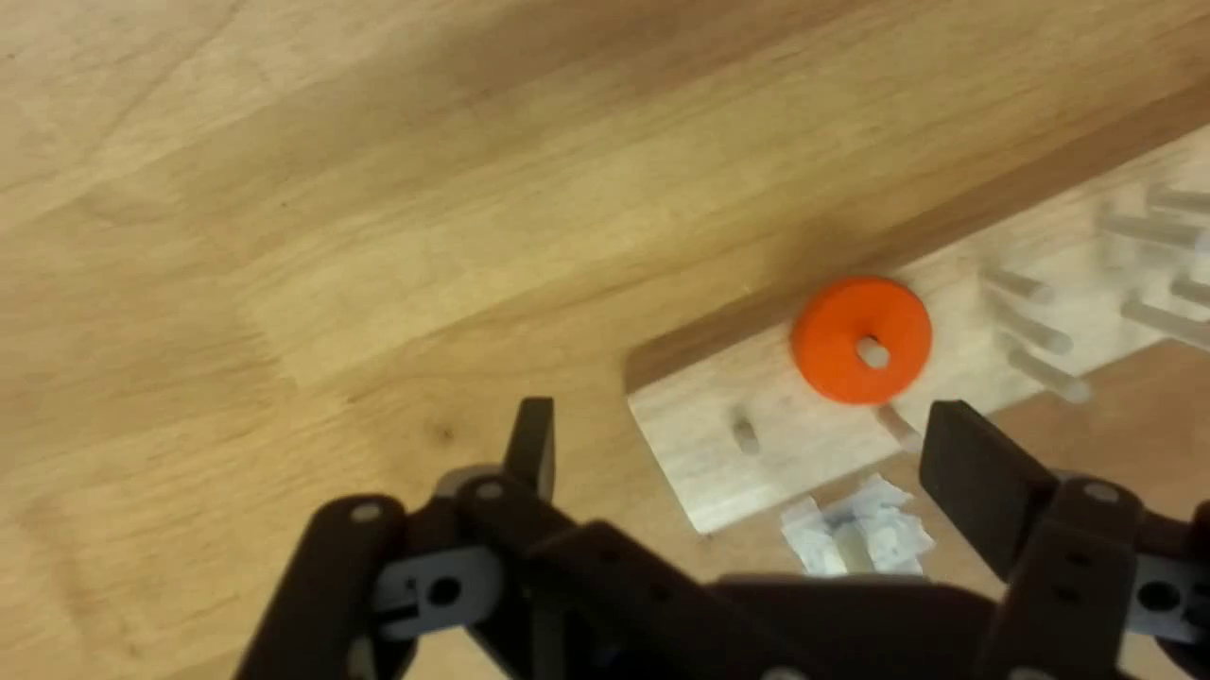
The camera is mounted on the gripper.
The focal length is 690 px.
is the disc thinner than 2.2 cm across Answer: no
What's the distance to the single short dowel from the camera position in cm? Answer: 21 cm
